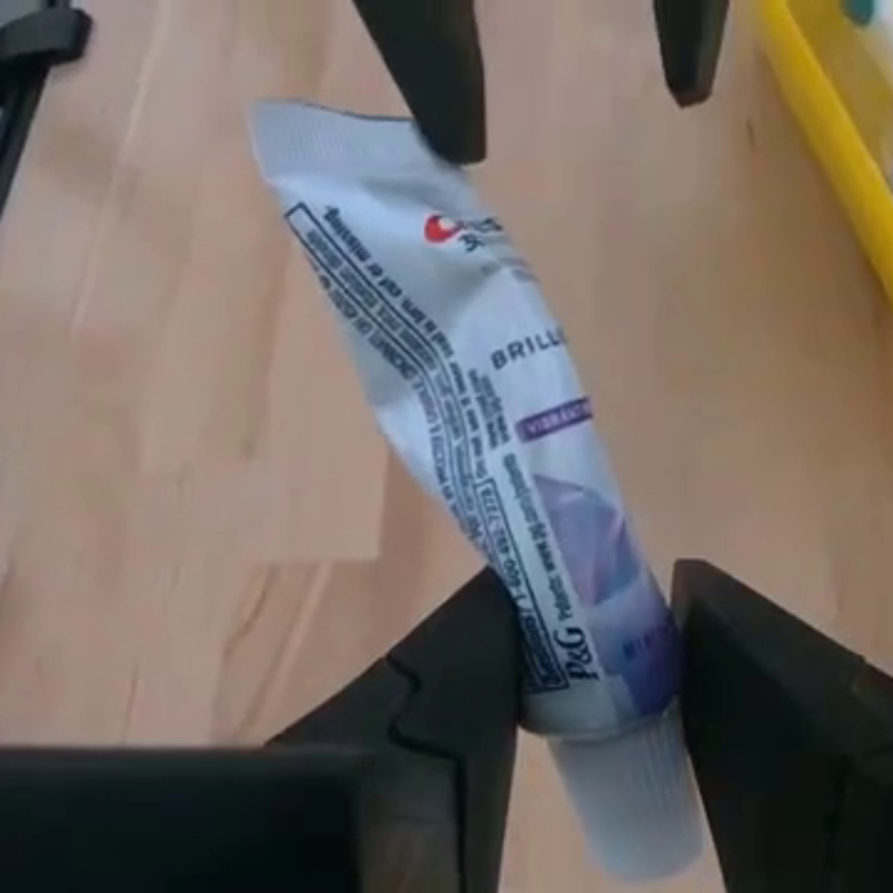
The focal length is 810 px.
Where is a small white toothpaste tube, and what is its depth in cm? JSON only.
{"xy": [430, 286], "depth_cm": 9.5}
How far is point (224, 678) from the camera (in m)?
0.23
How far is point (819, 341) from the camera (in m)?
0.21
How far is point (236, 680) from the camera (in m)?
0.23
